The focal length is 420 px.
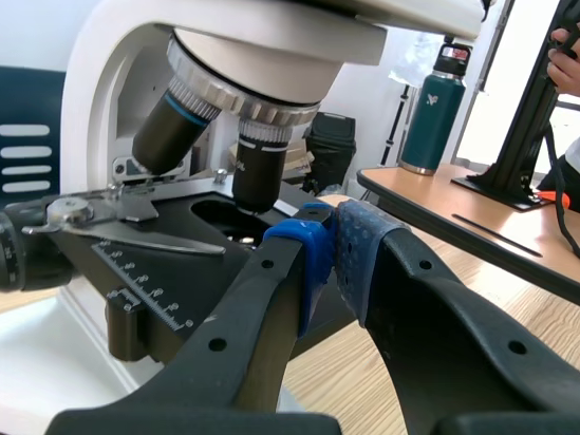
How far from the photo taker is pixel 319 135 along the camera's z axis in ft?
7.38

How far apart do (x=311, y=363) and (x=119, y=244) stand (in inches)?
10.15

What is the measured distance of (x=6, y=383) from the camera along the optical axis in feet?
0.81

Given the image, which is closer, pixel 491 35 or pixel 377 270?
pixel 377 270

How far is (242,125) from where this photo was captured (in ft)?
0.57

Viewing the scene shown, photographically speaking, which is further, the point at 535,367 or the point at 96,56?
the point at 96,56

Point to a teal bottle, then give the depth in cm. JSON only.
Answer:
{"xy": [427, 117], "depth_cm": 101.4}

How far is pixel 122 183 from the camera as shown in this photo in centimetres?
24.2

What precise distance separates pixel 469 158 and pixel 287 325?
155.49 inches

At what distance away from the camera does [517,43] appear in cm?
329.5

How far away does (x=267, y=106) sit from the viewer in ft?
0.52

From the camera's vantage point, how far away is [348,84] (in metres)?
2.28

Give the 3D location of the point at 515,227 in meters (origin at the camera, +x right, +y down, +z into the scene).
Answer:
(0.445, 0.020, 0.807)

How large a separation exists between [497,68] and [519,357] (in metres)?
3.98

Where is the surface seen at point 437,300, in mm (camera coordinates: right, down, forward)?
(29, 16, 81)

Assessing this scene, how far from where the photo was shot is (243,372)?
6.5cm

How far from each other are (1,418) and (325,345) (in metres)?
0.26

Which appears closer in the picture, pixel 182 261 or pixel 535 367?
pixel 535 367
